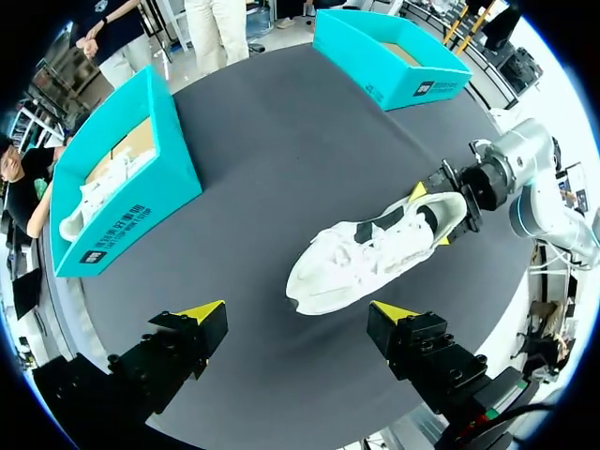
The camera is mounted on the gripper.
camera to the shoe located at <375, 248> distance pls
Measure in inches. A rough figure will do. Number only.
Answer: 9
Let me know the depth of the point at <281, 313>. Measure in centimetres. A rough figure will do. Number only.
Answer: 29
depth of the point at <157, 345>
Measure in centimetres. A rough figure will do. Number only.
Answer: 5
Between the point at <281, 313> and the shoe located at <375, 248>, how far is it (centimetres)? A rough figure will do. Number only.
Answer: 17
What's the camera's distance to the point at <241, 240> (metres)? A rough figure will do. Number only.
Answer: 0.30
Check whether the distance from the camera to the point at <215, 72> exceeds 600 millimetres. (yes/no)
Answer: No.
